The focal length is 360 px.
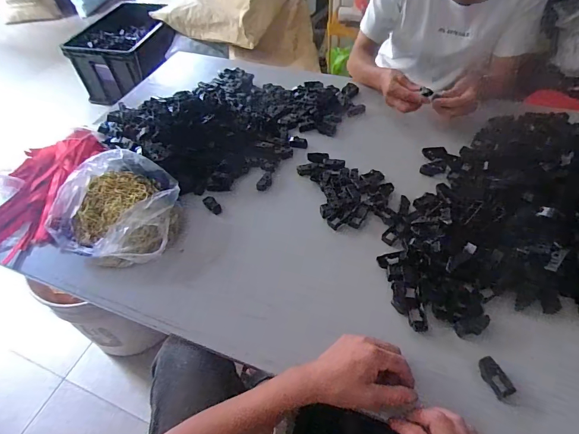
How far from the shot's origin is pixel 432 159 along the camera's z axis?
74.3 centimetres

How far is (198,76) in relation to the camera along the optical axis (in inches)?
40.22

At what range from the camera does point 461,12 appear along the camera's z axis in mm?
845

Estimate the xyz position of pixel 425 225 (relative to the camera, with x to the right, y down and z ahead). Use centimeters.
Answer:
(23.5, 1.5, 61.7)

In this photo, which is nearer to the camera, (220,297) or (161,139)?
(220,297)

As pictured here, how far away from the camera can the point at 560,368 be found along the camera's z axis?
0.486m

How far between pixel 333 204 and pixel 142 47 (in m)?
1.471

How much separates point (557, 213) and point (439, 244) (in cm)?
18.0

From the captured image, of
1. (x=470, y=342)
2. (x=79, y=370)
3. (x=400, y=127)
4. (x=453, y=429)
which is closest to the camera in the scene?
(x=453, y=429)

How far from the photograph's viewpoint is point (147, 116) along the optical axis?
0.736 meters

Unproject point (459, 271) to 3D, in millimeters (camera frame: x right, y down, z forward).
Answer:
(264, 84, 554)

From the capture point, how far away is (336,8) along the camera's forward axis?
165.1cm

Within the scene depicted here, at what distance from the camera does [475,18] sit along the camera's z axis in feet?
2.762

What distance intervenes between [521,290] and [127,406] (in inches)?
40.51

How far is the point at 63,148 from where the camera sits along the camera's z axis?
767mm

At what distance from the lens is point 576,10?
135.5 centimetres

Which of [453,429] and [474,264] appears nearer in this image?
[453,429]

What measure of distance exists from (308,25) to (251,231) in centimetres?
153.7

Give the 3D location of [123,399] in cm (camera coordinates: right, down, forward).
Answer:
(-46.6, 51.3, 101.2)

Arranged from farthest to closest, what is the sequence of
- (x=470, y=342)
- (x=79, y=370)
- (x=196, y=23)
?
(x=196, y=23) > (x=79, y=370) > (x=470, y=342)

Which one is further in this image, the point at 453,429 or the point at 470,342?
the point at 470,342

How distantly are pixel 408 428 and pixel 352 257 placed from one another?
0.915ft

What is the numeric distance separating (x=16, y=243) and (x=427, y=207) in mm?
750
